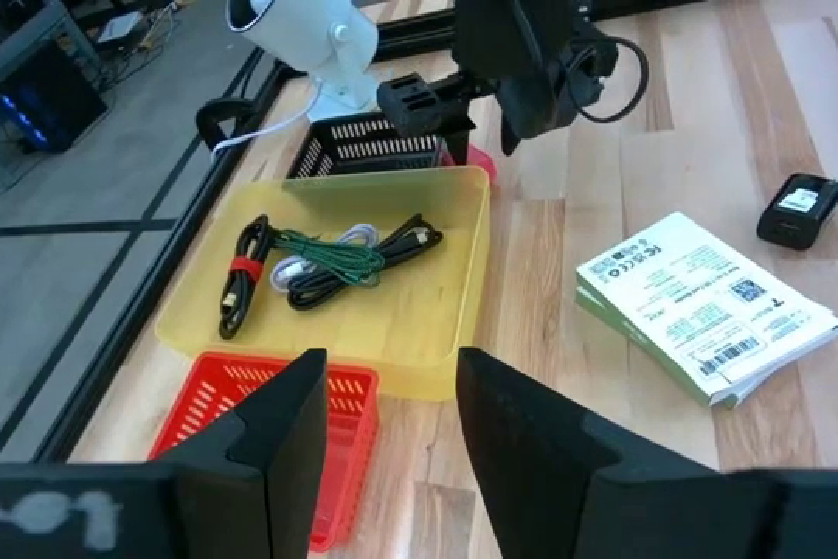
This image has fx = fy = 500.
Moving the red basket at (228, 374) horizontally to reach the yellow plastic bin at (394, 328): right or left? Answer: right
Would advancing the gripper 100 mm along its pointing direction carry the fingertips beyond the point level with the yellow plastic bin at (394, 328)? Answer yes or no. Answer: no
